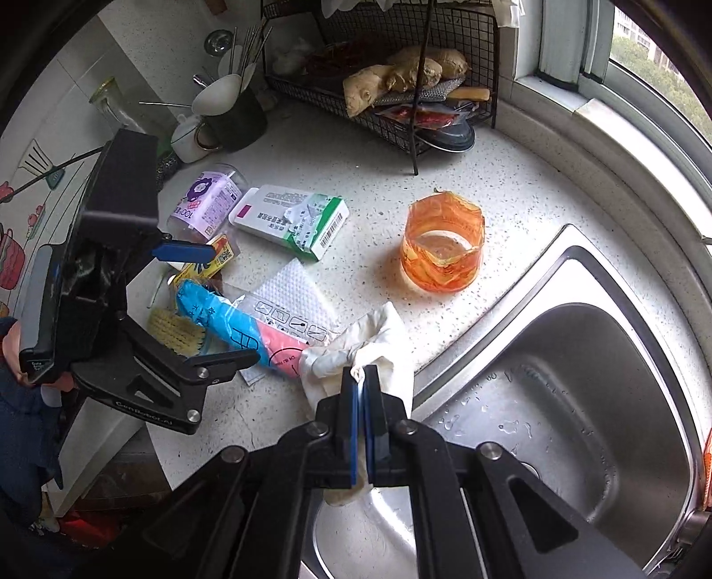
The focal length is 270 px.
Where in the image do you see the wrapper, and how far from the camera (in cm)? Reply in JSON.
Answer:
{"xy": [249, 332], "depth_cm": 19.4}

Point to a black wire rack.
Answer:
(400, 103)

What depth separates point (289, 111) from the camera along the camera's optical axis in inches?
14.61

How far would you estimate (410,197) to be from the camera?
0.812ft

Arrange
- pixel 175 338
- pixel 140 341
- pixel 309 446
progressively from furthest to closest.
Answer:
pixel 175 338, pixel 140 341, pixel 309 446

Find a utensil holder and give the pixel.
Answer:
(232, 111)

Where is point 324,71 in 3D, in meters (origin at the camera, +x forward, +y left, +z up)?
(0.275, 0.048, 0.324)

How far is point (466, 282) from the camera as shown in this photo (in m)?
0.183

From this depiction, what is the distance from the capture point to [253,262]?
260 millimetres

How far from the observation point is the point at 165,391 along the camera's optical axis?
0.355ft

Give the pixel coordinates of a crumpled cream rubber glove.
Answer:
(382, 338)

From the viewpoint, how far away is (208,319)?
20.0 cm

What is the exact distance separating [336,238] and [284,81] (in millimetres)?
329

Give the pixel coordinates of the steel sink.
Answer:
[578, 382]

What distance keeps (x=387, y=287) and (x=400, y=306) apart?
0.065 ft

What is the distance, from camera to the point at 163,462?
0.202 meters

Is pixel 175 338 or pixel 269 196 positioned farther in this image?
pixel 269 196

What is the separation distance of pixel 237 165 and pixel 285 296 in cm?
25.4

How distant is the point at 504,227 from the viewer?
0.216m

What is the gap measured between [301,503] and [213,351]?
0.721ft

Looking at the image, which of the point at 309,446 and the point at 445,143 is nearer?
the point at 309,446

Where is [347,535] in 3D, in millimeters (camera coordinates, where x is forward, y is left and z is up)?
(155, 9, -183)
